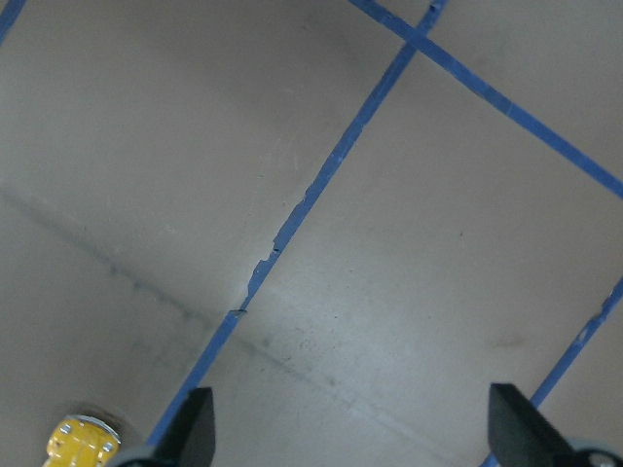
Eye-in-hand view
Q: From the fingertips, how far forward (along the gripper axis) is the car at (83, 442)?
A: 16.0 cm
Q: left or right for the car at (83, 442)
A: Left
